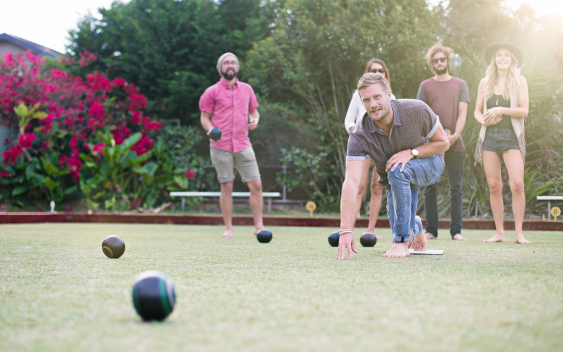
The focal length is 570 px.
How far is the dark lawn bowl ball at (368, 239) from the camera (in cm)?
383.2
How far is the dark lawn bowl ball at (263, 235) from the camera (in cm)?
423.4
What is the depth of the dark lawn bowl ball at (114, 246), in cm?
307.4
